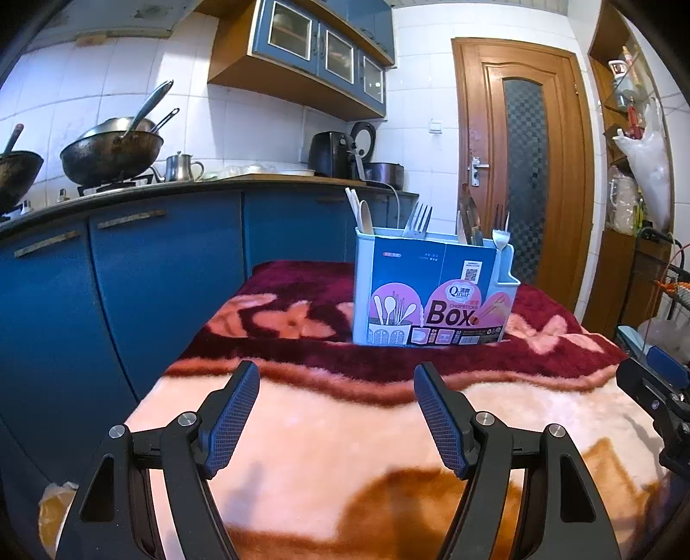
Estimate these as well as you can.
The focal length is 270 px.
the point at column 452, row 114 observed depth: 124 cm
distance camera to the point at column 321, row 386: 21 cm
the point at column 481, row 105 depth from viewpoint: 110 cm
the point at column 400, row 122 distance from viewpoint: 143 cm
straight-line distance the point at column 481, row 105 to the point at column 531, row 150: 39 cm
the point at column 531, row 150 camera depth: 105 cm
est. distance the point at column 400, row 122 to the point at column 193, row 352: 176 cm
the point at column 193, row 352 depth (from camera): 24 cm
